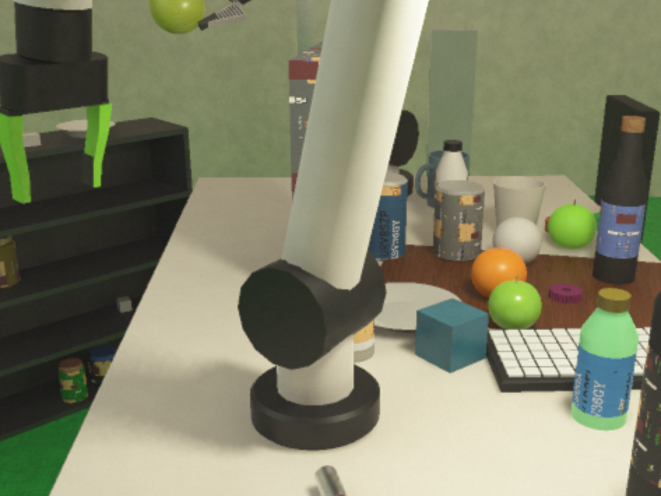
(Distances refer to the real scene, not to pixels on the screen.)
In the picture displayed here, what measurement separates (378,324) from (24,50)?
1.589ft

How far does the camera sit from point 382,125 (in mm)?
676

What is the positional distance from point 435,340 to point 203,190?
2.656ft

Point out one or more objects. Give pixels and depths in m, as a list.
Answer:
- cup (517, 199): 1.286 m
- bottle (605, 363): 0.774 m
- can (459, 220): 1.213 m

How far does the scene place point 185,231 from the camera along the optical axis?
138.3 cm

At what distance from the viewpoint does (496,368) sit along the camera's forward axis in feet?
2.934

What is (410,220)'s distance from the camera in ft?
4.711

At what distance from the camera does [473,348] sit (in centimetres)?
92.4

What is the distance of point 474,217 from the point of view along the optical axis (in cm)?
121.6

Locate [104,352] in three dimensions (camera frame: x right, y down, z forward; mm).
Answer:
(-628, 293, 2337)

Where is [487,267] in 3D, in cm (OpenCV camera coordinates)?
(20.5, 2.6, 107.4)

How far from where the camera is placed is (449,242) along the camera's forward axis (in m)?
1.229

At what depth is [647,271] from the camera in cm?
119.8
